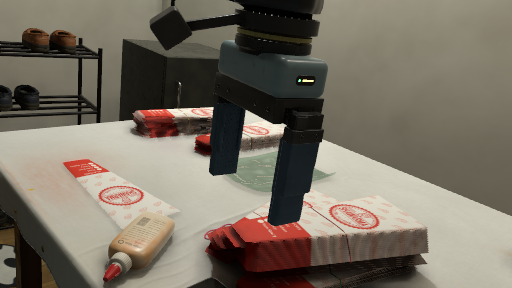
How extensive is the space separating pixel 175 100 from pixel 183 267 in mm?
1307

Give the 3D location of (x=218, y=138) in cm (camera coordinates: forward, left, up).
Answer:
(41.7, 3.6, 0.5)

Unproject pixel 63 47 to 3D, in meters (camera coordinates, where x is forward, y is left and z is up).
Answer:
(1.766, 0.789, 0.395)

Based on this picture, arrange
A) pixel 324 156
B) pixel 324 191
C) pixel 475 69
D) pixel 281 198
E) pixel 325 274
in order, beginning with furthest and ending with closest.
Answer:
pixel 475 69, pixel 324 156, pixel 324 191, pixel 325 274, pixel 281 198

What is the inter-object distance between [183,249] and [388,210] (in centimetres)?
31.7

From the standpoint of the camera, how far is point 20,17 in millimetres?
2129

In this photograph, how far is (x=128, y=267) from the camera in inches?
21.17

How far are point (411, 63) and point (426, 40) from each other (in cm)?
9.2

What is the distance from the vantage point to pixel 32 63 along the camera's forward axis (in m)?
2.236

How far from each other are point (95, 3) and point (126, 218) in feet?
6.628

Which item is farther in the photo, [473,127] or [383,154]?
[383,154]

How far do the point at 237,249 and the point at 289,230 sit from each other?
74 millimetres

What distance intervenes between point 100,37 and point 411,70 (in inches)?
67.85

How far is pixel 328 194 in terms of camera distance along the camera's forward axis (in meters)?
0.870

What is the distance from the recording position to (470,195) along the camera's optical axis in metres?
1.448

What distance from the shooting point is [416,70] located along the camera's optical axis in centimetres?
152.9

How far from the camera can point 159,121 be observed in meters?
1.058

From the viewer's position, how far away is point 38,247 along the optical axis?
649 millimetres

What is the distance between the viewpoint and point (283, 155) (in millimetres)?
332

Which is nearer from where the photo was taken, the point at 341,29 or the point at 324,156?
the point at 324,156

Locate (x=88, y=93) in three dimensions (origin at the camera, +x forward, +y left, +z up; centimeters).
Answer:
(249.4, 97.0, 29.2)

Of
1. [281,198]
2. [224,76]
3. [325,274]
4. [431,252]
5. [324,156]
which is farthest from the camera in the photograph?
[324,156]

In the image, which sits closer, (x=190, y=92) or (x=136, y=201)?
(x=136, y=201)
